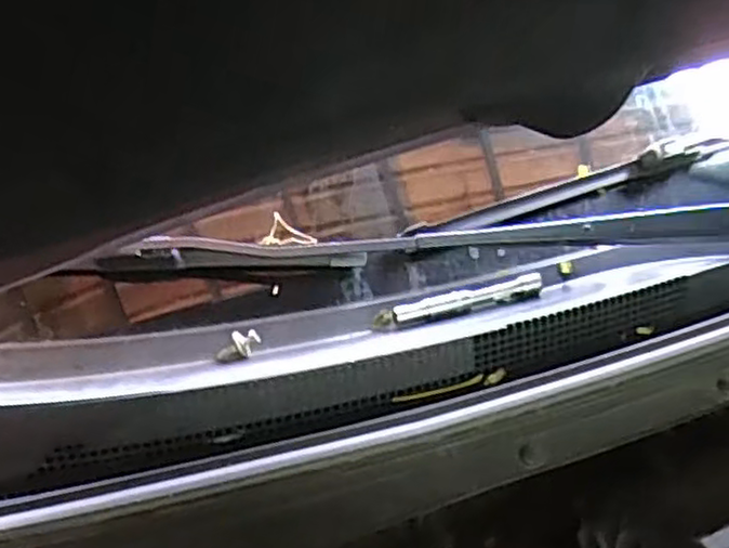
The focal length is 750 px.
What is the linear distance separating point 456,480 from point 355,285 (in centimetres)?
17.1

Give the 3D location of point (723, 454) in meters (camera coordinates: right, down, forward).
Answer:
(0.323, 0.162, 0.679)

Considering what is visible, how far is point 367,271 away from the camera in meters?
0.61

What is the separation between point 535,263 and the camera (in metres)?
0.64

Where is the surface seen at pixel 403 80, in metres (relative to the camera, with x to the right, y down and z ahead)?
(0.037, -0.180, 0.704)

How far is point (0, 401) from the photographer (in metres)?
0.52

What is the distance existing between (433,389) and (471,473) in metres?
0.08

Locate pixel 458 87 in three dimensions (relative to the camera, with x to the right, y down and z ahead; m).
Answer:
(0.089, -0.178, 0.718)

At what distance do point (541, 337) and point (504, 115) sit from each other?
246mm

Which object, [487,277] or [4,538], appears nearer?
[4,538]

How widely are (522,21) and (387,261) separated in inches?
10.61

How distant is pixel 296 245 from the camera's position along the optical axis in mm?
612

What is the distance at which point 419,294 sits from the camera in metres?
0.61

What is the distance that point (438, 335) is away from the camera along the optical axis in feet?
1.86

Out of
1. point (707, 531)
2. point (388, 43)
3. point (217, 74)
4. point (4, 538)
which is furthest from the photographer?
point (388, 43)

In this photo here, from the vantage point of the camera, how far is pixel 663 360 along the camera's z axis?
0.59 m

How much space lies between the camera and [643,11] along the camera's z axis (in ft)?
2.21

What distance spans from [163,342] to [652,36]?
1.651ft

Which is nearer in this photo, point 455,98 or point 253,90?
point 253,90

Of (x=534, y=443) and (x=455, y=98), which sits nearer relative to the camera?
(x=534, y=443)

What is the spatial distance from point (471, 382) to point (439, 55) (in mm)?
318

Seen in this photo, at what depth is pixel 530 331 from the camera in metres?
0.58

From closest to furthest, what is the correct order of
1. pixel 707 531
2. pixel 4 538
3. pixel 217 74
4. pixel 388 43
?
pixel 4 538 → pixel 707 531 → pixel 217 74 → pixel 388 43
